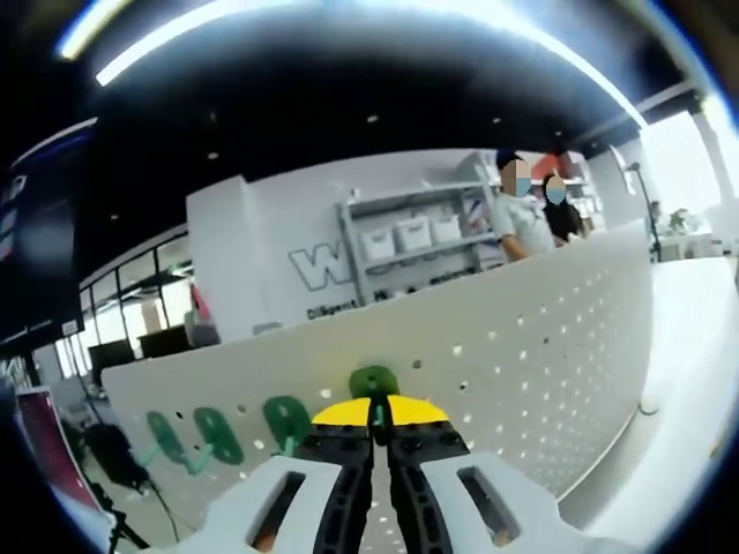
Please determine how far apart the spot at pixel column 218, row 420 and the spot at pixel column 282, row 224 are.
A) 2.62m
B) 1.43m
A)
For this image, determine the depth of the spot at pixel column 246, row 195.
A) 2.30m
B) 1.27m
A)
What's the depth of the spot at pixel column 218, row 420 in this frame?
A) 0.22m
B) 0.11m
B)
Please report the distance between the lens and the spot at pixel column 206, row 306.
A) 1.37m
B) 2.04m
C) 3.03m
B)
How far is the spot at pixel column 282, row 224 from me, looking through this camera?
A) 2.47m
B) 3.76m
A)
